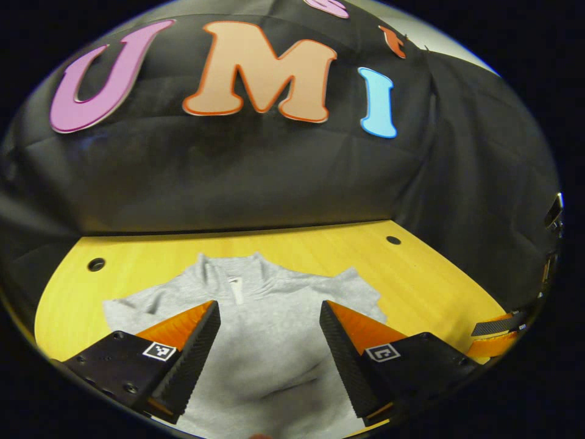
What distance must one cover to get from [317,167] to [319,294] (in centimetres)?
33.0

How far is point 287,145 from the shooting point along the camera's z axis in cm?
40.2

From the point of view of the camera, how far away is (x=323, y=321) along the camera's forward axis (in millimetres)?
129

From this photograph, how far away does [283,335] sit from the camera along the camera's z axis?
0.21m

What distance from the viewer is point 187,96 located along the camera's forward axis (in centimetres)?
25.6

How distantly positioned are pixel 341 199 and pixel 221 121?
390 millimetres

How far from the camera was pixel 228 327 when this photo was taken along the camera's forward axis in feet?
0.70

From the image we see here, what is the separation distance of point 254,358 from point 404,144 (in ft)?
2.47

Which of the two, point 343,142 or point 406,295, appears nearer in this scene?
point 406,295

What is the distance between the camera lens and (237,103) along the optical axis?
30.8 centimetres

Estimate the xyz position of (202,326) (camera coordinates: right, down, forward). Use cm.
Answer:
(-5.4, 7.6, 9.4)

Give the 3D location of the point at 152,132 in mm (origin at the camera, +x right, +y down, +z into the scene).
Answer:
(-260, -191, 264)

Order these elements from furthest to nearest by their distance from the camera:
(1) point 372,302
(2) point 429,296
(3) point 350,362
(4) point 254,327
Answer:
1. (2) point 429,296
2. (1) point 372,302
3. (4) point 254,327
4. (3) point 350,362

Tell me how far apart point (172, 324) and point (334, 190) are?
1.649 feet

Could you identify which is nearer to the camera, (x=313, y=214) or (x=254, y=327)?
(x=254, y=327)

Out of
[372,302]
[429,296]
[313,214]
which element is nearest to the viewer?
[372,302]

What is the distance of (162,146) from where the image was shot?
0.953ft

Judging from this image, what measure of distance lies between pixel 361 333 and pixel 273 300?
0.21 metres

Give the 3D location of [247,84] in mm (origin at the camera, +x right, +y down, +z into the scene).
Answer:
(-79, -301, 287)

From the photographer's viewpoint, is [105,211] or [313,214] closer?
[105,211]

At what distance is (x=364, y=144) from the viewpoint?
486 millimetres

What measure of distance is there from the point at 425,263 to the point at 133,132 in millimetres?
784

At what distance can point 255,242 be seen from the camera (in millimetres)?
453
